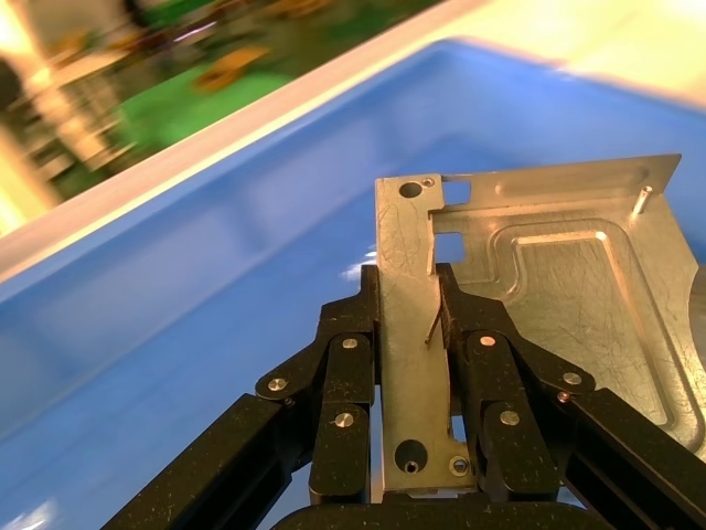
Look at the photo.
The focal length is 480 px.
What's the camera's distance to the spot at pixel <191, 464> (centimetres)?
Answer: From where the picture was taken, the spot at pixel <191, 464> is about 8.5 cm away.
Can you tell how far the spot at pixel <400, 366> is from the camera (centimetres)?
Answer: The range from the camera to the spot at pixel <400, 366> is 13.4 cm.
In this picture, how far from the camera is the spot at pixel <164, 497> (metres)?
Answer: The camera is separated from the spot at pixel <164, 497> by 0.079 m.
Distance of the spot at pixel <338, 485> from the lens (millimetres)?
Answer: The spot at pixel <338, 485> is at a depth of 81 mm.
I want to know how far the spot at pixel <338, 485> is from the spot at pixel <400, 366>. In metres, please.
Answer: As the crow flies, the spot at pixel <338, 485> to the spot at pixel <400, 366> is 0.056 m.
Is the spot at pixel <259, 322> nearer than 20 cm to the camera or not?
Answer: No
